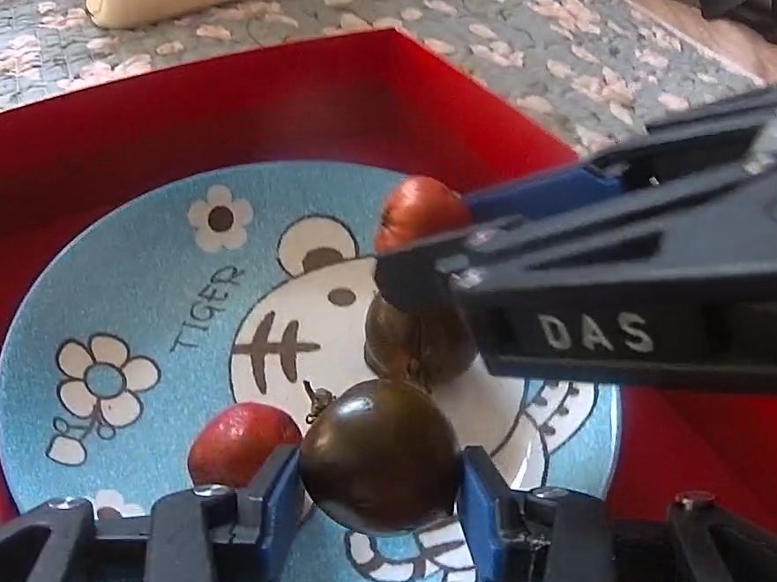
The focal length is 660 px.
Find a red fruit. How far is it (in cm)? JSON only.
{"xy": [241, 451], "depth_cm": 17.8}
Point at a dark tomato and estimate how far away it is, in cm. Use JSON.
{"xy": [382, 466], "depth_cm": 13.4}
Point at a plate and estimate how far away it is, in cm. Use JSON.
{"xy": [100, 302], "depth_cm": 23.1}
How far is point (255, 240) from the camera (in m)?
0.274
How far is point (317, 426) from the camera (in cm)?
14.3
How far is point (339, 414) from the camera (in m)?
0.141
